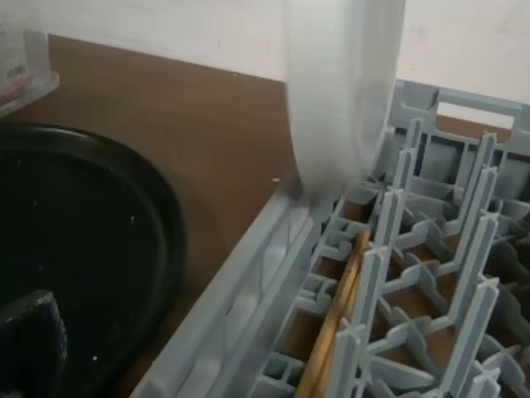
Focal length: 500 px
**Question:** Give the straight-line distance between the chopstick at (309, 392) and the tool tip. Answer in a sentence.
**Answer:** The Euclidean distance from the gripper fingertips to the chopstick at (309, 392) is 7.0 inches.

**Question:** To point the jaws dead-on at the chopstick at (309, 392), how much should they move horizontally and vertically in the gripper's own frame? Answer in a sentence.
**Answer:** The sideways and vertical offset from the gripper's axis to the chopstick at (309, 392) is 0.3 inches to the right and 5.8 inches down.

